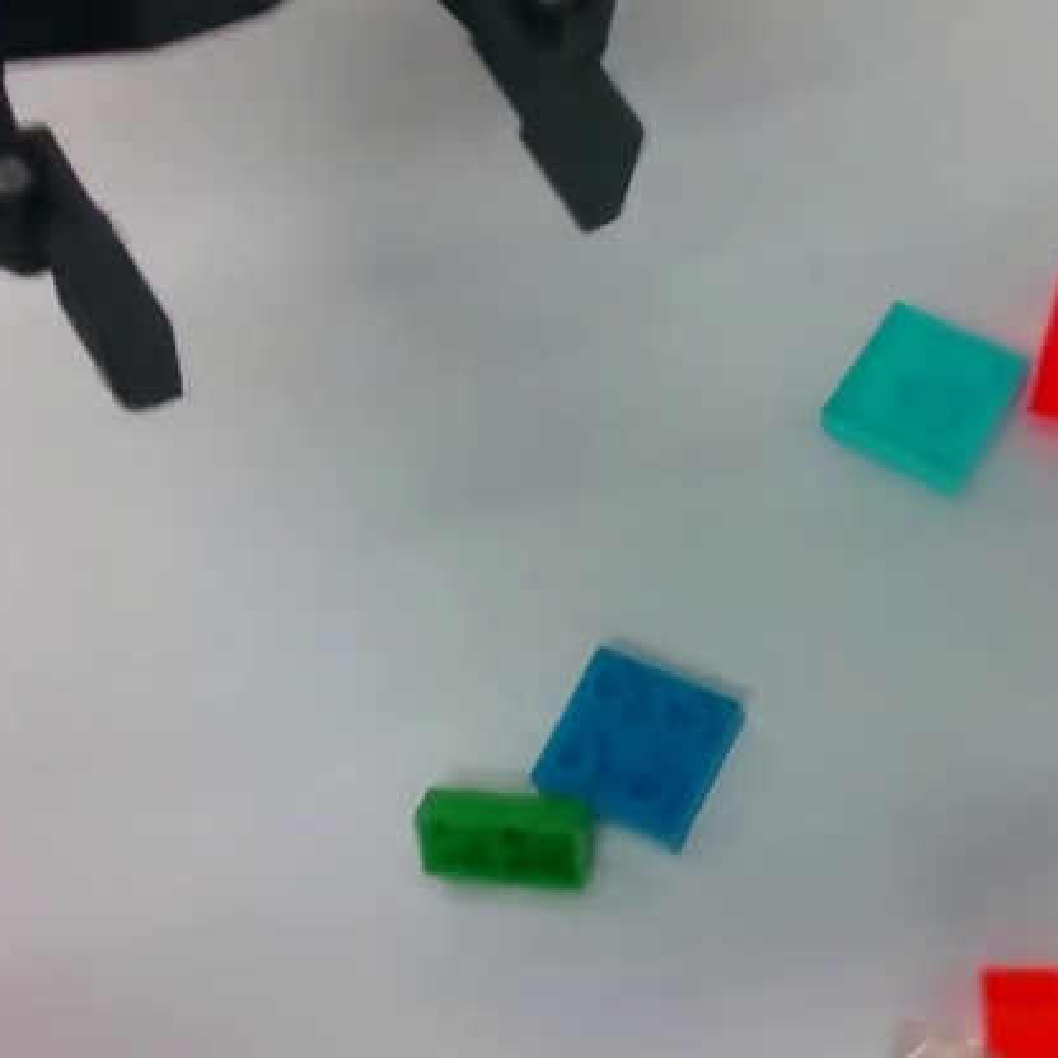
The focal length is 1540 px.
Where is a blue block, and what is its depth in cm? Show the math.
Pixel: (639, 743)
Opposite edges: (565, 710), (714, 782)
Apparent span = sqrt((714 - 565)^2 + (782 - 710)^2) = 165 px
Actual span: about 3.2 cm
Distance = focal length * actual span / apparent span = 1540 * 3.2 / 165 = 29.9 cm
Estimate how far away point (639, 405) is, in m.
0.333
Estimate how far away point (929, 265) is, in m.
0.337
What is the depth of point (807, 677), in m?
0.302
